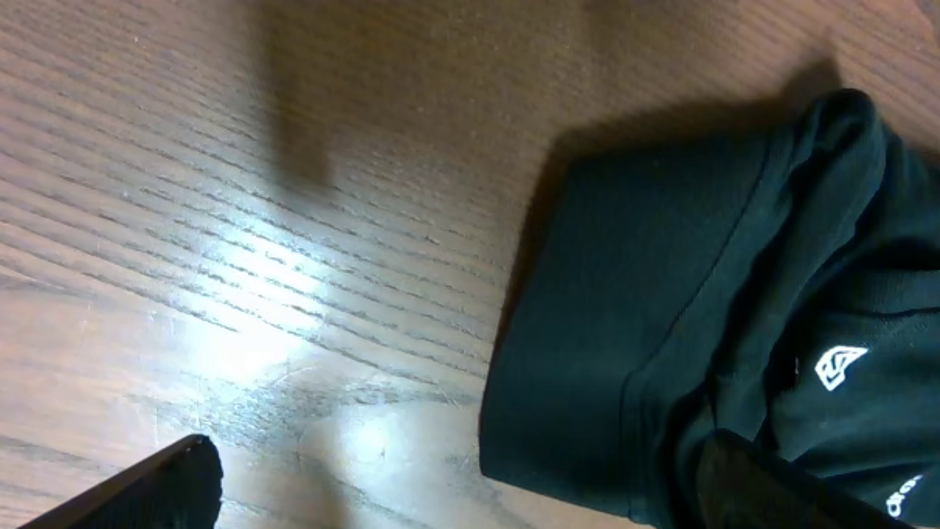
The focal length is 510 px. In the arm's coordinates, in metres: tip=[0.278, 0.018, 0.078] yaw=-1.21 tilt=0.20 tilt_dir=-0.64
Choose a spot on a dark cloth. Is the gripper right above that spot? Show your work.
Dark cloth: pixel (740, 256)
Where the gripper would land: (404, 288)
Gap right in the picture ≈ 0.126 m
Gap up in the picture ≈ 0.009 m
Picture right, in the arm's axes = (cos(yaw), sin(yaw)) = (cos(-1.21), sin(-1.21)) = (0.353, -0.936)
Picture up, in the arm's axes = (-sin(yaw), cos(yaw)) = (0.936, 0.353)
Move = gap right * picture right + gap up * picture up = 0.126 * (0.353, -0.936) + 0.009 * (0.936, 0.353) = (0.053, -0.115) m
Goal = tip + move = (0.278, 0.018) + (0.053, -0.115) = (0.331, -0.097) m
Length of the move = sqrt(0.053^2 + (-0.115)^2) = 0.127 m
Lined up (within 0.02 m)? 0.127 >= 0.02, so no
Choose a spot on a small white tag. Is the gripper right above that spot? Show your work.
Small white tag: pixel (839, 356)
Where the gripper would land: (404, 288)
Gap right in the picture ≈ 0.164 m
Gap up in the picture ≈ -0.028 m
Picture right, in the arm's axes = (cos(yaw), sin(yaw)) = (cos(-1.21), sin(-1.21)) = (0.353, -0.936)
Picture up, in the arm's axes = (-sin(yaw), cos(yaw)) = (0.936, 0.353)
Move = gap right * picture right + gap up * picture up = 0.164 * (0.353, -0.936) + (-0.028) * (0.936, 0.353) = (0.032, -0.163) m
Goal = tip + move = (0.278, 0.018) + (0.032, -0.163) = (0.310, -0.145) m
Length of the move = sqrt(0.032^2 + (-0.163)^2) = 0.166 m
Lined up (within 0.02 m)? 0.166 >= 0.02, so no
